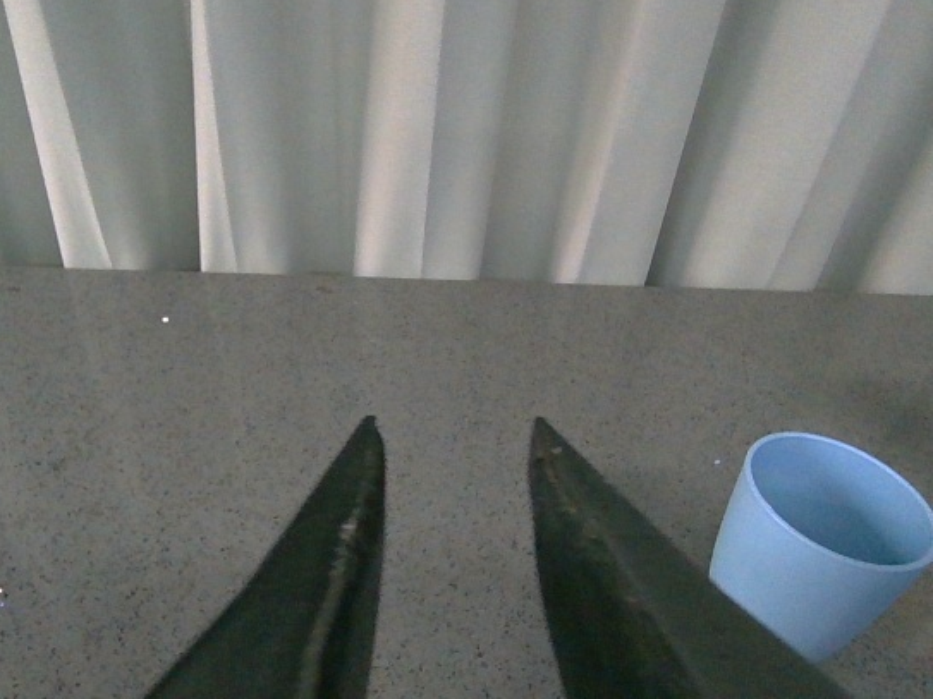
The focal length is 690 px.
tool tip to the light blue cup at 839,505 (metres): 0.329
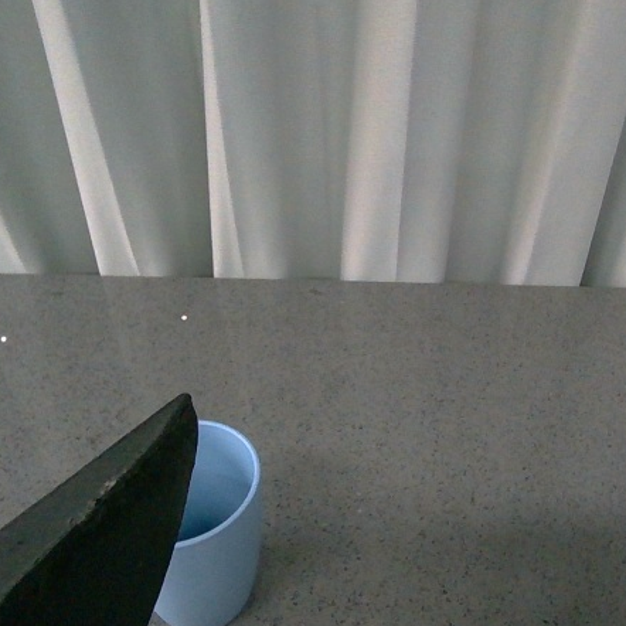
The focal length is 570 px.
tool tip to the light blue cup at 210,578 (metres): 0.236
